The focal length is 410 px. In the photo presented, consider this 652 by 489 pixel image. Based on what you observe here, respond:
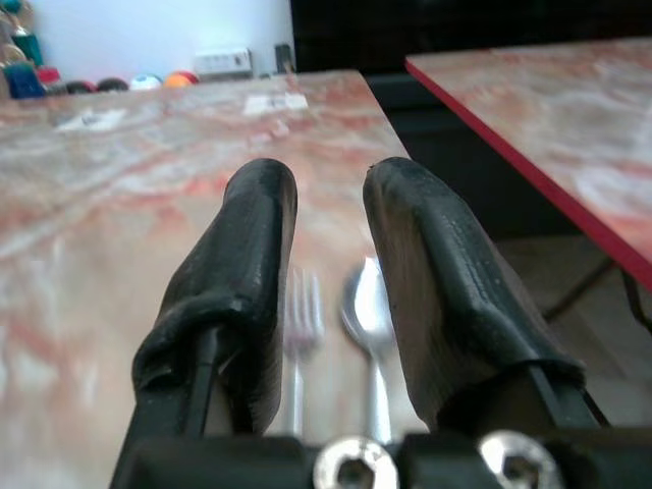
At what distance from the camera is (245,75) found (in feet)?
3.773

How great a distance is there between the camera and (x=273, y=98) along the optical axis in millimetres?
660

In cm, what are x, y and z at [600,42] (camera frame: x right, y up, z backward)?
(53.5, 37.9, -78.0)

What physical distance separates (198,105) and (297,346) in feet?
1.796

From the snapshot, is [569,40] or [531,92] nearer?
[531,92]

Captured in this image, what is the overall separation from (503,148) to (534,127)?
5.5cm

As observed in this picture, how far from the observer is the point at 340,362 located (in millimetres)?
206

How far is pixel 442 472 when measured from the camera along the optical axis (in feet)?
0.170

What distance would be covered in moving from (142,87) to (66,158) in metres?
0.724

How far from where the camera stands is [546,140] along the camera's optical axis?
40.0cm

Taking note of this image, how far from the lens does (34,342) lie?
0.235 metres

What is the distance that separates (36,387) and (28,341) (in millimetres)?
40

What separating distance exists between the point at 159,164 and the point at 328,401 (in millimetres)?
356

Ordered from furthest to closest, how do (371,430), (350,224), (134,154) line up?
(134,154) > (350,224) > (371,430)

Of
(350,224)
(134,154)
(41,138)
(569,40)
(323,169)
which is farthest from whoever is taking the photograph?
(569,40)

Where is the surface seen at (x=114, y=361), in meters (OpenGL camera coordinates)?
(-0.112, -0.065, -0.220)

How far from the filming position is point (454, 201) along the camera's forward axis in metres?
0.074

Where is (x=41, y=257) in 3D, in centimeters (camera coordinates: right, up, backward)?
(-21.3, -1.3, -30.9)

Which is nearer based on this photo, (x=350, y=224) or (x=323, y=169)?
(x=350, y=224)

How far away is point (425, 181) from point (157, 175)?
1.307 ft

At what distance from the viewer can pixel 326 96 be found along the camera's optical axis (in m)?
0.643

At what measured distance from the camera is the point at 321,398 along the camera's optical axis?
0.190 m
